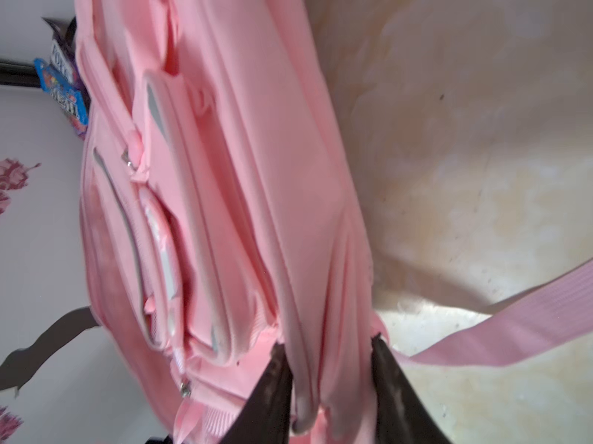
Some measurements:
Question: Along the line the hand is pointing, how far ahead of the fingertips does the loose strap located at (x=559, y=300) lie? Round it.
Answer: The loose strap located at (x=559, y=300) is 0.04 metres ahead.

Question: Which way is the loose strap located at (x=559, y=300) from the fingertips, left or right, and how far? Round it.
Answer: 0.13 metres right, roughly.

